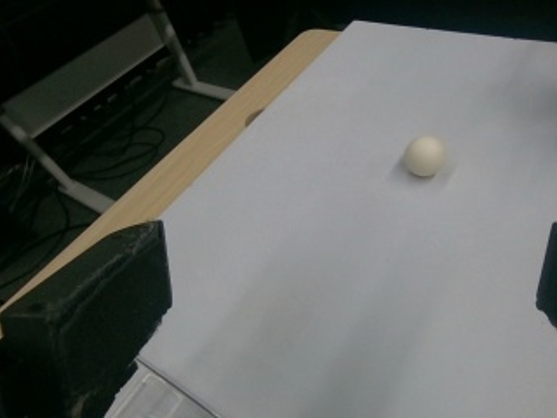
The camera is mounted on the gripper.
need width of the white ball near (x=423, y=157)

3.7 cm

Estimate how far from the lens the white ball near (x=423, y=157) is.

36.2 cm

